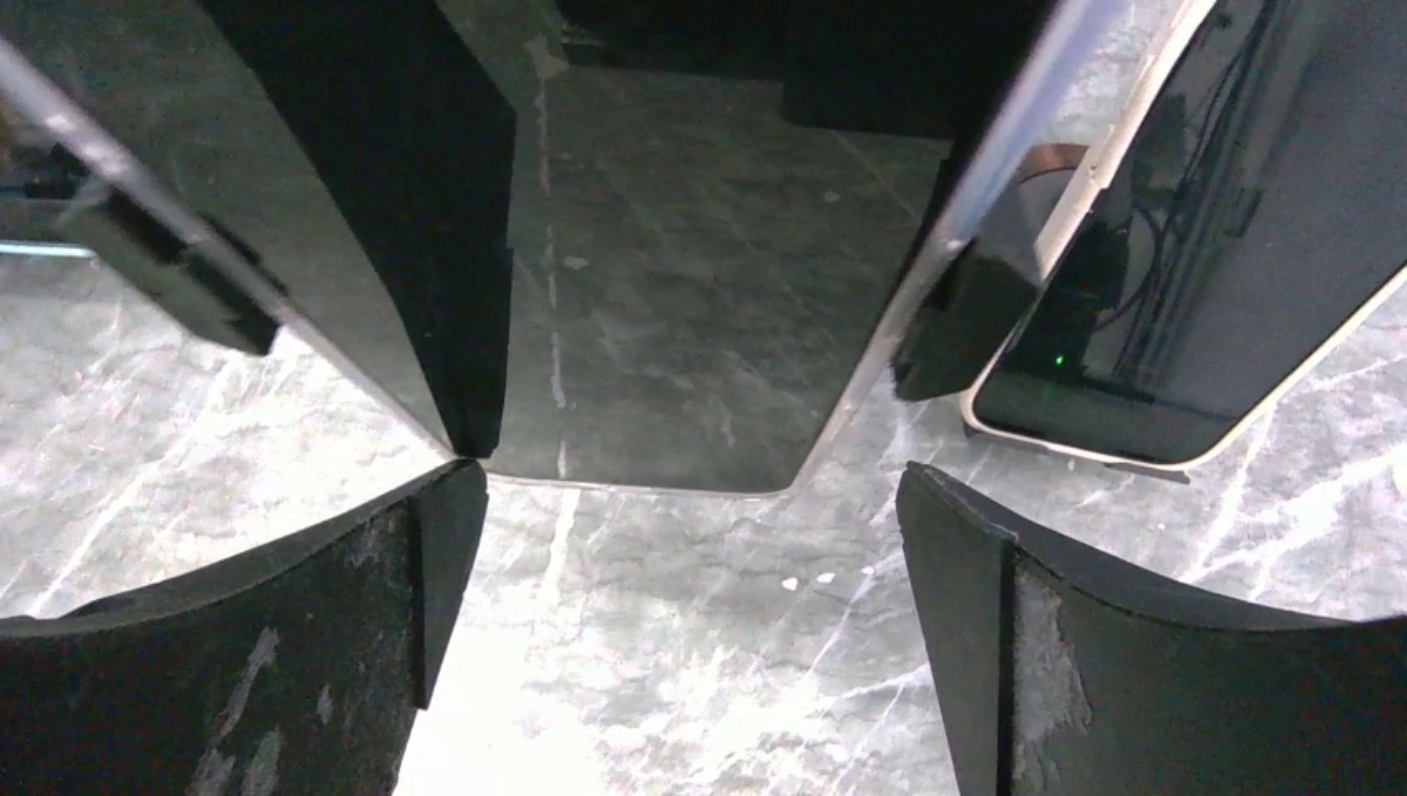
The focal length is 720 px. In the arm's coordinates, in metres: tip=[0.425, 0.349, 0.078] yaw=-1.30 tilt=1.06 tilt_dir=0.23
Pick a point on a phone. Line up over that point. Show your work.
Phone: pixel (1223, 241)
Where the gripper would land: (682, 498)
Error right in the picture ≈ 0.119 m
Error up in the picture ≈ 0.053 m
Picture right, in the arm's axes = (cos(yaw), sin(yaw)) = (cos(-1.30), sin(-1.30)) = (0.267, -0.964)
Picture up, in the arm's axes = (-sin(yaw), cos(yaw)) = (0.964, 0.267)
Move = error right × picture right + error up × picture up = 0.119 × (0.267, -0.964) + 0.053 × (0.964, 0.267) = (0.083, -0.101) m
New position = tip + move = (0.425, 0.349) + (0.083, -0.101) = (0.508, 0.248) m
Distance to move = √(0.083² + (-0.101)²) = 0.131 m
Lined up before the move (within 0.02 m)? 0.131 ≥ 0.02, so no
